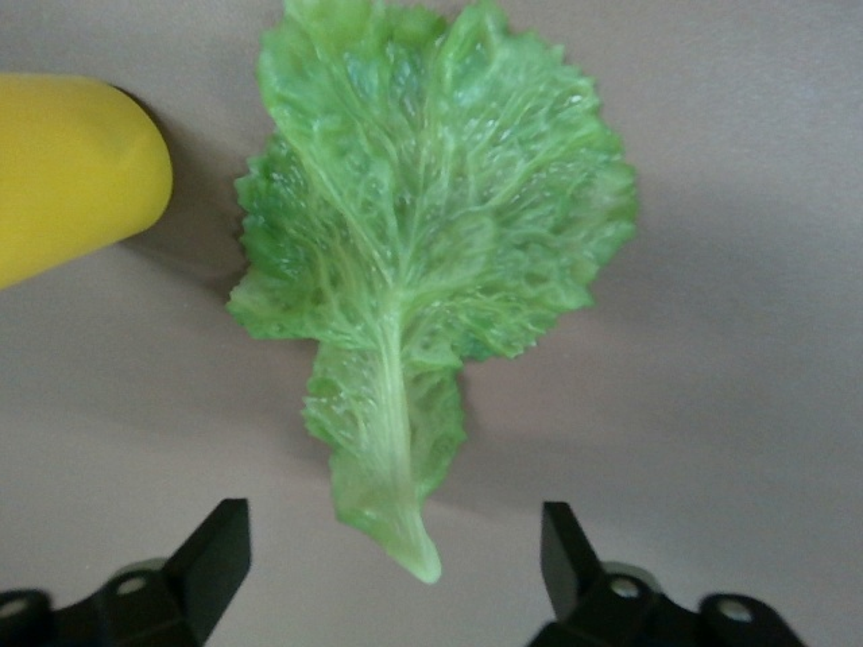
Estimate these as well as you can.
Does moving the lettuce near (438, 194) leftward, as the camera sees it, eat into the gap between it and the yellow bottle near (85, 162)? Yes.
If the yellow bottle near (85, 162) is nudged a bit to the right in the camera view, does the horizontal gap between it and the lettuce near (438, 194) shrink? Yes.
